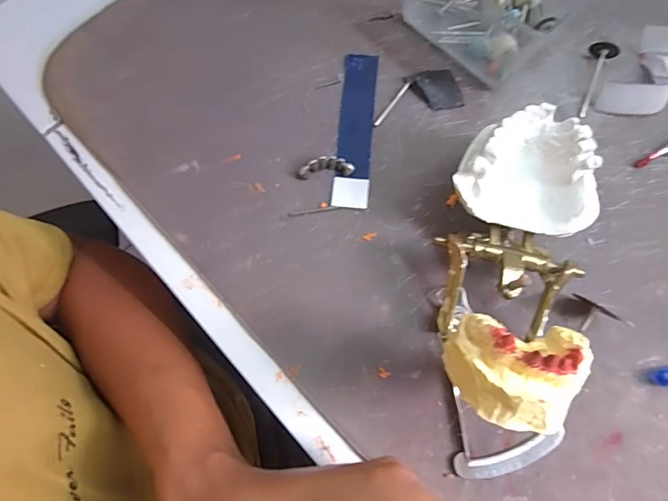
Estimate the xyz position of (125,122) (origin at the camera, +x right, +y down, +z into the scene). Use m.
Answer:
(-0.130, -0.080, 0.278)

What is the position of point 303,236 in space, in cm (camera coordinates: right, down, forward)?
(-1.8, -0.8, 26.2)

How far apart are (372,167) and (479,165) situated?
0.069 metres

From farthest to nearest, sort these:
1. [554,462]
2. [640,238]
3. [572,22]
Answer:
[572,22] → [640,238] → [554,462]

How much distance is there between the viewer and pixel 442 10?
28.7 cm

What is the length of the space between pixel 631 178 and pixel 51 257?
0.375 meters

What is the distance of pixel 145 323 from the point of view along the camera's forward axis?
0.920ft

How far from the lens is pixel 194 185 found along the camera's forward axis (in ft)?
0.883

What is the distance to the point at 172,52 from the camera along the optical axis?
0.286 metres

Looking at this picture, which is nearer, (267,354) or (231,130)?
(267,354)

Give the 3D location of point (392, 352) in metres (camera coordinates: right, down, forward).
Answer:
(0.033, 0.057, 0.247)

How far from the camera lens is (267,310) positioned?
25.2 centimetres

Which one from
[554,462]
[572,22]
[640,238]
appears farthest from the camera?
[572,22]

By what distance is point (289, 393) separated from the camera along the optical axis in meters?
0.245

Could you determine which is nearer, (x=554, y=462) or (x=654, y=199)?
(x=554, y=462)

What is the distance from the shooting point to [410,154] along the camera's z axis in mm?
275

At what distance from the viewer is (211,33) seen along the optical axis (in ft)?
0.954

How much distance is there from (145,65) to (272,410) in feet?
0.742

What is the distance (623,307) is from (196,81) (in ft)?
0.955

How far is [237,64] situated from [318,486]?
9.84 inches

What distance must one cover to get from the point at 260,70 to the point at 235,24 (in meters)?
0.038

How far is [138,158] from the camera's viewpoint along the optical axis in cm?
27.5

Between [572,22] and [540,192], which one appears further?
[572,22]
